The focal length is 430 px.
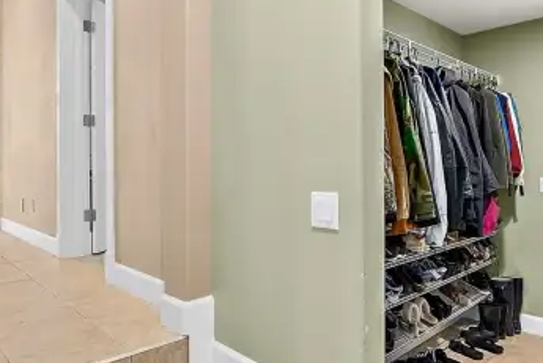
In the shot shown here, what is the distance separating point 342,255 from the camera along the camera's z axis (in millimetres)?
1270

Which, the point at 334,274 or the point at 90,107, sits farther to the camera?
the point at 90,107

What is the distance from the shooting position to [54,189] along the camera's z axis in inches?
134

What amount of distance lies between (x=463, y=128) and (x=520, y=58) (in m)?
1.32

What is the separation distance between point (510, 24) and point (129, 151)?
9.79ft

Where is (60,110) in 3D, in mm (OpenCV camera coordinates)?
(-1424, -497, 3178)

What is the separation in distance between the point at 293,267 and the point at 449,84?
166 cm

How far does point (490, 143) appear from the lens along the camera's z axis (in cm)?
255

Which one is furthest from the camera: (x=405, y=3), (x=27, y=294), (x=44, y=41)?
(x=44, y=41)

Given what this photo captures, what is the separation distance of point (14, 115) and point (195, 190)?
3274 millimetres

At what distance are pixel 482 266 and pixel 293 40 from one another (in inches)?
91.5

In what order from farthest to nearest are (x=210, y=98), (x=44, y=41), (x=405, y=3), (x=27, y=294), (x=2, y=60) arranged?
(x=2, y=60) → (x=44, y=41) → (x=405, y=3) → (x=27, y=294) → (x=210, y=98)

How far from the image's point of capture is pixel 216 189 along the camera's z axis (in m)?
1.76

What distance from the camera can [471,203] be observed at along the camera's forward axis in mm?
2240

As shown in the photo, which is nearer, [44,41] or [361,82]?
[361,82]

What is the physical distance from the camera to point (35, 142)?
3760 millimetres

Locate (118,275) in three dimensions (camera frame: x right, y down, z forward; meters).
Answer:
(-0.80, 0.51, 2.47)

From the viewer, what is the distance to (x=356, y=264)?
4.04ft

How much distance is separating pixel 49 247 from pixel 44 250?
94mm

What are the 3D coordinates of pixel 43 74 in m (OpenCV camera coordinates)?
(-1.73, -0.84, 3.58)

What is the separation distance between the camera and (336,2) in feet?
4.09

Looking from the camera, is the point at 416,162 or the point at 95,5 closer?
the point at 416,162

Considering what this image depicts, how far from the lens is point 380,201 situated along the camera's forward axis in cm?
127
